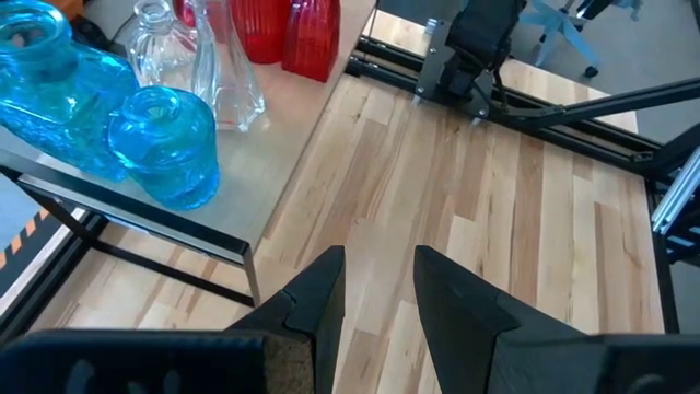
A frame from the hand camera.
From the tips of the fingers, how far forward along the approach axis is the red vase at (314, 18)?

About 10.8 inches

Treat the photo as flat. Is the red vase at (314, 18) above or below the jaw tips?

Above

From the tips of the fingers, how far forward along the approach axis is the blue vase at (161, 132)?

About 5.2 inches

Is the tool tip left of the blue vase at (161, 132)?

No

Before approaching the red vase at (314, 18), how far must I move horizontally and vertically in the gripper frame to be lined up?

Left 1.8 inches, up 4.1 inches

